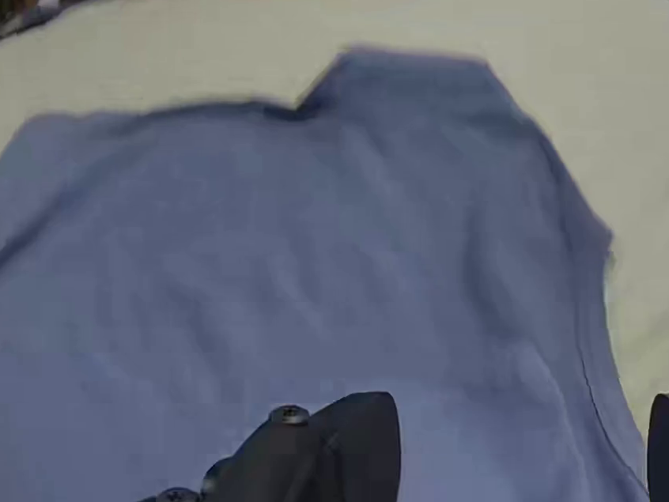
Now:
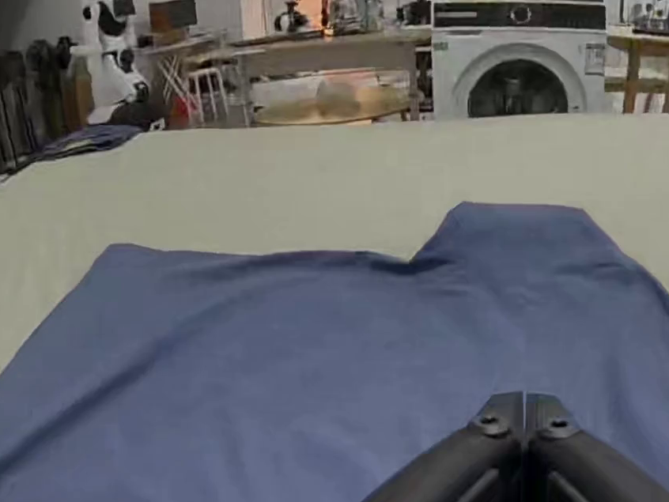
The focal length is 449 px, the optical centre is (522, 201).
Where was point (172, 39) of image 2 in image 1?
out of view
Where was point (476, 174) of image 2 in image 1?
[393, 27]
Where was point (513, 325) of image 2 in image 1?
[386, 169]
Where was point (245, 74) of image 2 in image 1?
out of view
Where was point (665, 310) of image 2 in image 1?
[550, 167]
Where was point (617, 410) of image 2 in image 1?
[471, 262]
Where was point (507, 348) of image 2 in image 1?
[374, 191]
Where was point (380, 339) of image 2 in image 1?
[254, 181]
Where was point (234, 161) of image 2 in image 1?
[159, 23]
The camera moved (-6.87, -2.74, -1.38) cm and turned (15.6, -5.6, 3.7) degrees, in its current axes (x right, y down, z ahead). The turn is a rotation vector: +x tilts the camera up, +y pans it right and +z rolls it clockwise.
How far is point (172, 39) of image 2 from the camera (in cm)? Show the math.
Same point in image 1: out of view, so can't triangulate
Depth ≈ 388.9 cm
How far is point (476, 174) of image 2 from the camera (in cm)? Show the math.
Same point in image 1: (393, 27)
Lens distortion: too large to triangulate
Depth ≈ 71.0 cm
